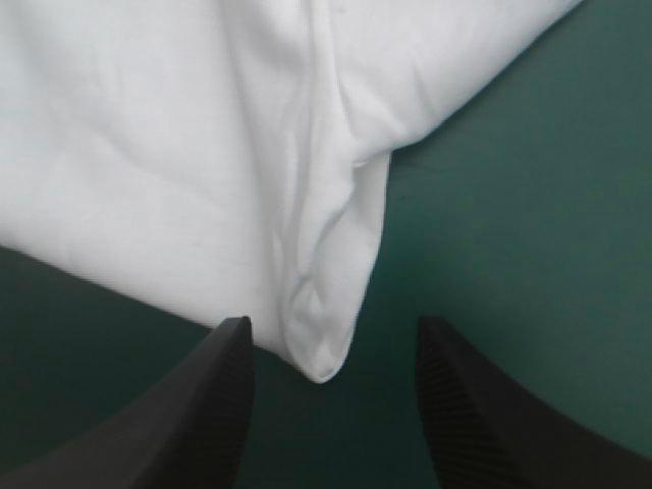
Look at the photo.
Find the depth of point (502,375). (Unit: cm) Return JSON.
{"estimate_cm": 9.1}
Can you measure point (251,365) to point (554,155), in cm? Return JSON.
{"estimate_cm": 12.5}
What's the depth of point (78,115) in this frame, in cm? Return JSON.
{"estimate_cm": 19.8}
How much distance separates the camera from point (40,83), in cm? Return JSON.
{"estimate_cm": 20.2}
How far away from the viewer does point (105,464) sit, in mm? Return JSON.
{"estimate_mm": 64}
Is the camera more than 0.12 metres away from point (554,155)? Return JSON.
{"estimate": true}
